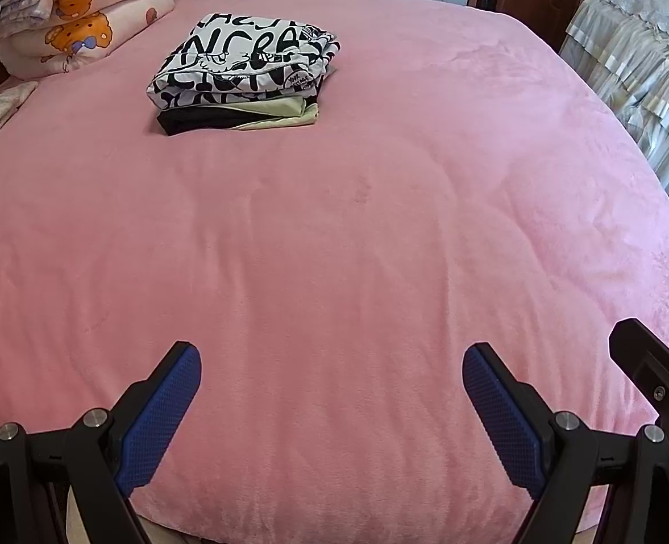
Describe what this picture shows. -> A robot's gripper fingers reach over a bed with a pink cover, with a stack of folded fabric near the far side.
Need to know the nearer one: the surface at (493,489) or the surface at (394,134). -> I'd say the surface at (493,489).
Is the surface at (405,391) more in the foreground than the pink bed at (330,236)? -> yes
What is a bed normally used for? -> Sleeping or resting
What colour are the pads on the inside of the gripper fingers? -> Blue
